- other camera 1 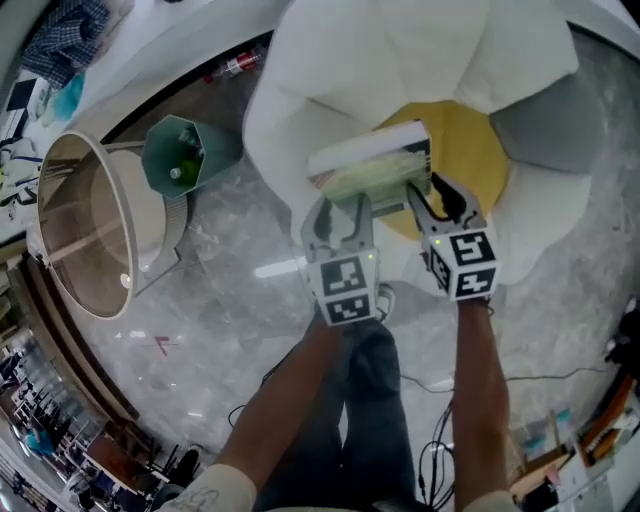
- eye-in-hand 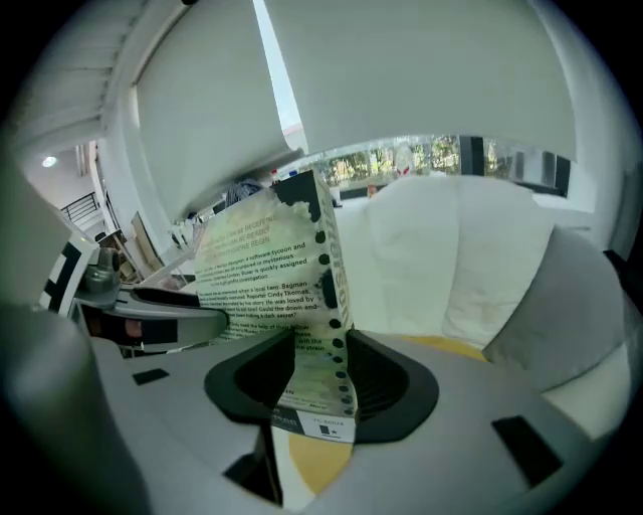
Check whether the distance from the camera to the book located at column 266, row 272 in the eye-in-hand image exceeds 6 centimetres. Yes
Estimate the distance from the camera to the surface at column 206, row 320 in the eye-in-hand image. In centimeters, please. ~10.3 centimetres
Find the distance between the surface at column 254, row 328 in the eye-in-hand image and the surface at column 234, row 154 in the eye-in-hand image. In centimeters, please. ~91.0 centimetres
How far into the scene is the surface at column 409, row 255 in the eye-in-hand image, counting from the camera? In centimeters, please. ~30.6 centimetres
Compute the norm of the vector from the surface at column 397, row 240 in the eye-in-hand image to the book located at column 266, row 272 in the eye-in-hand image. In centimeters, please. ~30.8 centimetres
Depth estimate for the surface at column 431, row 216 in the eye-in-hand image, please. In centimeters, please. ~28.7 centimetres
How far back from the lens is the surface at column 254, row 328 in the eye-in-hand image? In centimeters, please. ~11.4 centimetres
